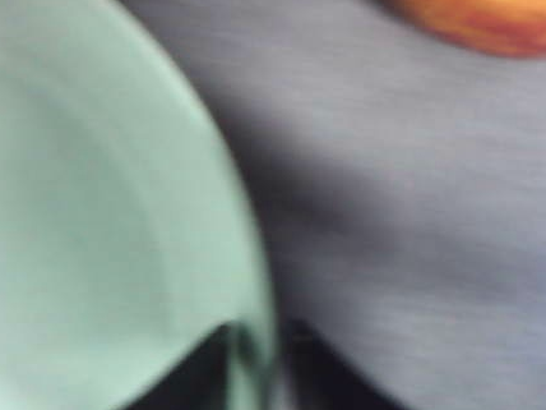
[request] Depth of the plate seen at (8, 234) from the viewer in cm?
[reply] 15 cm.
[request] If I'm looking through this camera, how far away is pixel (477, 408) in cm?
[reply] 15 cm.
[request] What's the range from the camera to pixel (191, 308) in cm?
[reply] 14 cm.
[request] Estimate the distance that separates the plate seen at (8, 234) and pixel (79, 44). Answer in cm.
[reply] 5 cm.
